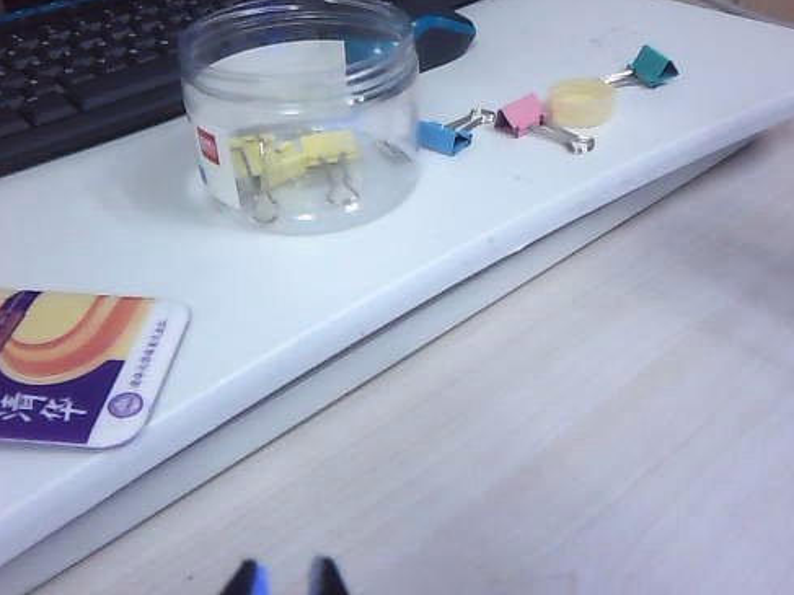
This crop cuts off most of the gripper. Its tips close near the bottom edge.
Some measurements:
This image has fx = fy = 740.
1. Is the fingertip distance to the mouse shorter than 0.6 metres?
yes
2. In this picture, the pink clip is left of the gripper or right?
right
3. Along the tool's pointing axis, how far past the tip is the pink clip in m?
0.300 metres
